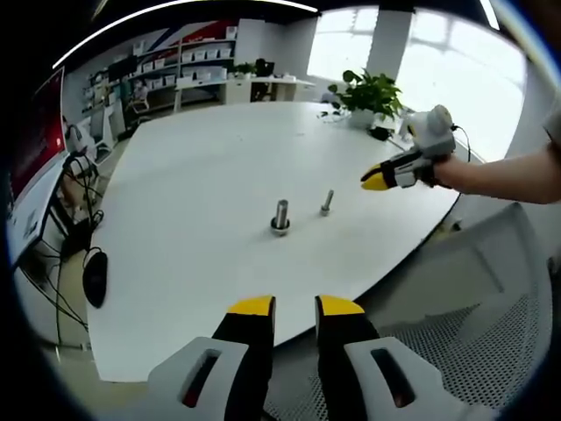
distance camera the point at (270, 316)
Its depth is about 3.3 inches.
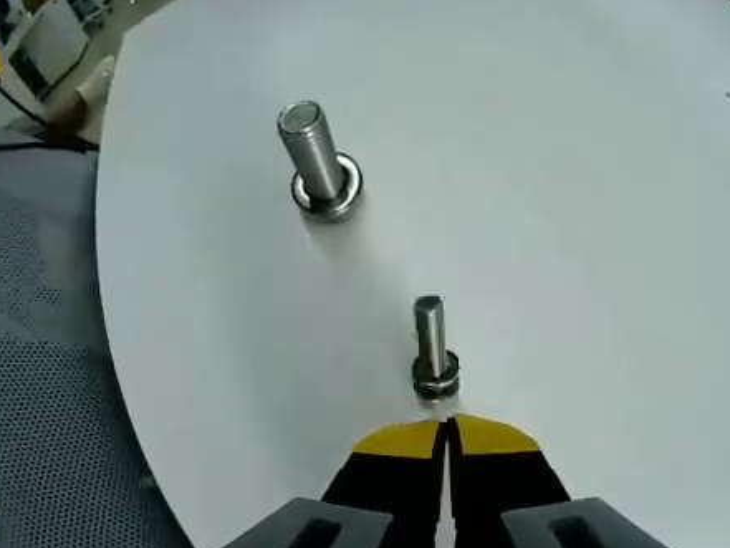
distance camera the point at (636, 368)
Its depth is about 5.5 inches.
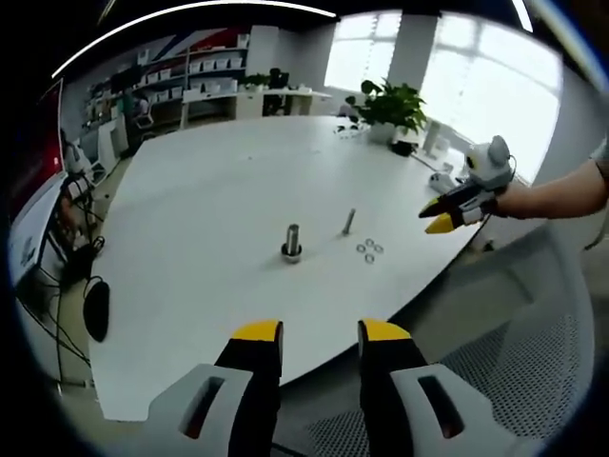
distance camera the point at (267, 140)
Its depth is about 29.5 inches.
